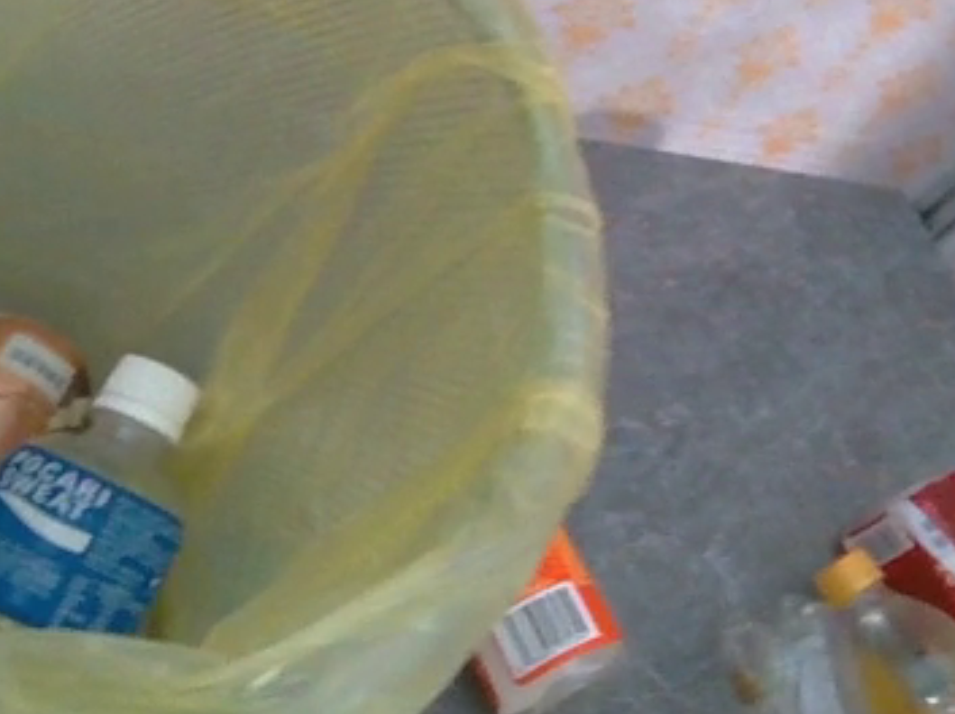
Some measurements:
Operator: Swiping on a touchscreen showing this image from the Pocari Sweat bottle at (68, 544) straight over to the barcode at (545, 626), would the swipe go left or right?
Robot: right
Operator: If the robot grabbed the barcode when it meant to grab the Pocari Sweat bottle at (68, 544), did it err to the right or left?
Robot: right
